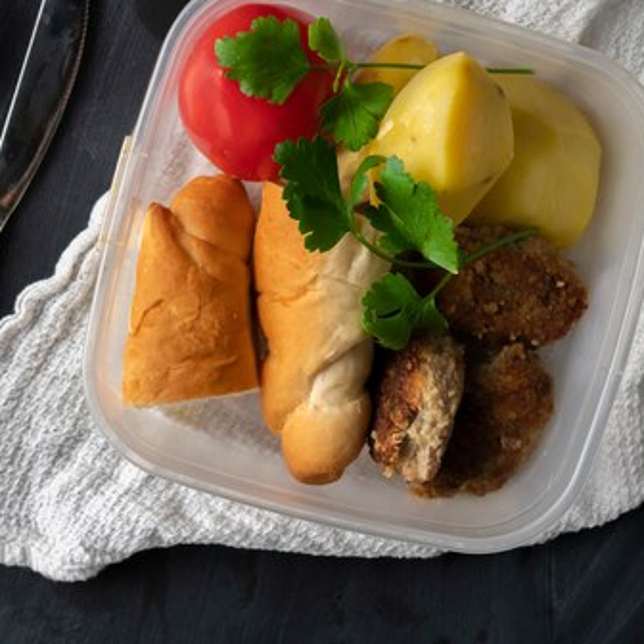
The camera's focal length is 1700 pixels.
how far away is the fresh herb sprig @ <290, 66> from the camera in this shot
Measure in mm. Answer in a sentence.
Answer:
The camera sees the fresh herb sprig @ <290, 66> at a depth of 561 millimeters.
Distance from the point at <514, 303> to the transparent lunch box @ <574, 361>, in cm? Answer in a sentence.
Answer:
The distance separating the transparent lunch box @ <574, 361> and the point at <514, 303> is roughly 4.9 centimeters.
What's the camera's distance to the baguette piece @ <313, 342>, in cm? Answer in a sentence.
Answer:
The camera is separated from the baguette piece @ <313, 342> by 55.8 centimeters.
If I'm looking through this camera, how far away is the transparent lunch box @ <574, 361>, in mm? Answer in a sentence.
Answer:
The transparent lunch box @ <574, 361> appears at a camera distance of 611 millimeters.
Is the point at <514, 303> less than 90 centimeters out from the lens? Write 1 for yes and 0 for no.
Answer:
1
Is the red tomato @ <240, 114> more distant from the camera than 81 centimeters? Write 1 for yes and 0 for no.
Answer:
0
